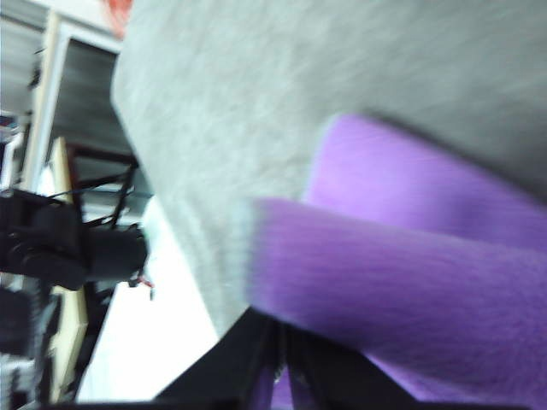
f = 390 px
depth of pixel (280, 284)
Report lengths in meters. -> about 0.081 meters
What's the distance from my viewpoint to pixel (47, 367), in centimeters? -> about 90.2 centimeters
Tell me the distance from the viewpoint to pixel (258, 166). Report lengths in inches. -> about 11.1 inches
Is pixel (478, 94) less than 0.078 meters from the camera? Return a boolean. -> false
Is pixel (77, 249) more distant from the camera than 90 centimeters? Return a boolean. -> false
